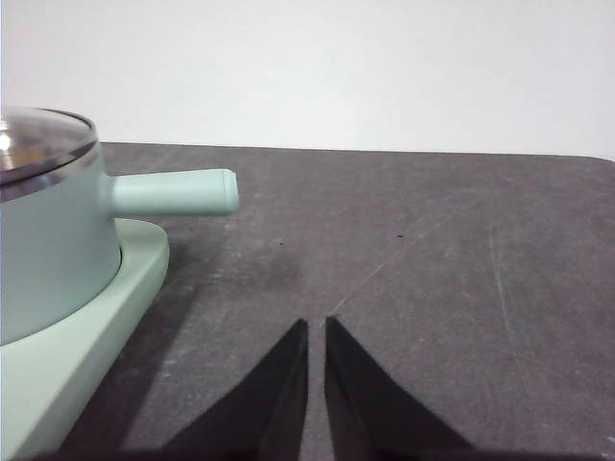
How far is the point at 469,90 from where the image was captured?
0.66 m

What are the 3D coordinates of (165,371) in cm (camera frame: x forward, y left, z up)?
(29.2, 10.0, -9.5)

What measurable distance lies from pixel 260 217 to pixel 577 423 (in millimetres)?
347

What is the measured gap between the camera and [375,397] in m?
0.08

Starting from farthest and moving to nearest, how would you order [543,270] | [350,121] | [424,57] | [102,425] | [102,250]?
[350,121] > [424,57] > [543,270] > [102,250] > [102,425]

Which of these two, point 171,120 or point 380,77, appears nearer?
point 380,77

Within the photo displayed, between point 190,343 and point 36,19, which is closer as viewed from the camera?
point 190,343

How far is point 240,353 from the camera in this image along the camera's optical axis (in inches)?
12.08

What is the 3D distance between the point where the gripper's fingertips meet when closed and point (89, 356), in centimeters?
16.9

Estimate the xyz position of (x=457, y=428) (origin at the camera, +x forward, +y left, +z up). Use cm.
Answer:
(25.6, -8.4, -11.8)

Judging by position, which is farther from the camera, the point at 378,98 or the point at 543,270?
the point at 378,98

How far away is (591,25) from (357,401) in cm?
72.4

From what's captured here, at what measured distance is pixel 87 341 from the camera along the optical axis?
238 mm

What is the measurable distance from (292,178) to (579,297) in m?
0.37

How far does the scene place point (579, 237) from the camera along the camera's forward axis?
0.46 metres

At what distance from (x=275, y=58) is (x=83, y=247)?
1.594 feet

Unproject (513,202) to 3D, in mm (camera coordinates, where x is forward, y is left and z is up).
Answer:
(539, -246, 33)

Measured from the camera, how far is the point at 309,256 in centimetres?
42.2

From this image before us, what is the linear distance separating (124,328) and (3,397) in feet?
0.25

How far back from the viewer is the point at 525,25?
613 millimetres

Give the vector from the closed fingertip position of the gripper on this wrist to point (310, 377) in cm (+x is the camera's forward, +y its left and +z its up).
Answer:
(16.6, 0.4, -7.0)

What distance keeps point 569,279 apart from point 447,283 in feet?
0.36

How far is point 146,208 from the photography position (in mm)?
277

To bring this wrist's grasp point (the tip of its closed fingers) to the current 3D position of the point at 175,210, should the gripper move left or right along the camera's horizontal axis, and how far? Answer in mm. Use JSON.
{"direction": "left", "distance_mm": 92}

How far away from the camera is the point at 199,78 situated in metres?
0.68

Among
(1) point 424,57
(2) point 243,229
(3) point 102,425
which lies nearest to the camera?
(3) point 102,425

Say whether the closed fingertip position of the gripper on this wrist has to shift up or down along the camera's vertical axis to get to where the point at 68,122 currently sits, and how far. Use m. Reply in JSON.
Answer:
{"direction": "up", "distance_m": 0.101}
